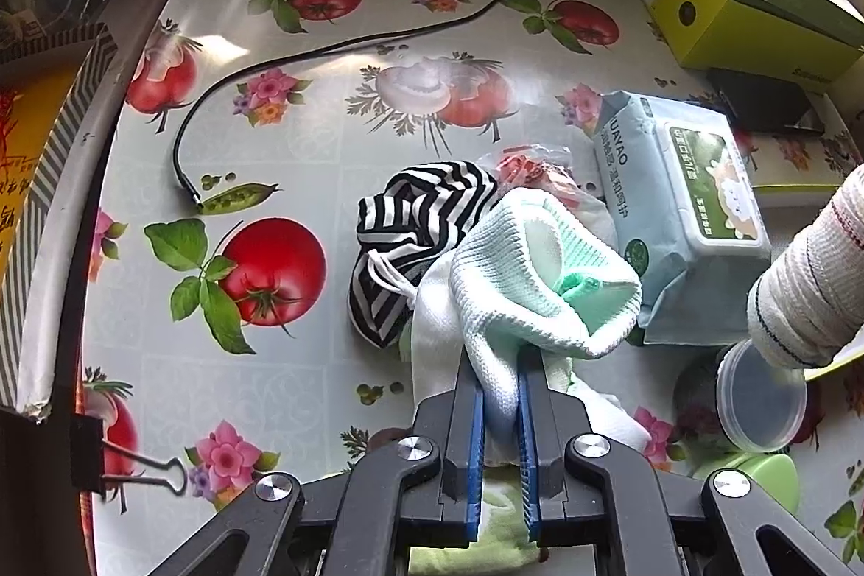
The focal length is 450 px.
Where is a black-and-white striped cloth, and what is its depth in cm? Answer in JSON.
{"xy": [418, 221], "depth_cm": 22.6}
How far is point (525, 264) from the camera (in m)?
0.115
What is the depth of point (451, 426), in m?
0.087
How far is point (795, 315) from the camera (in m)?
0.137
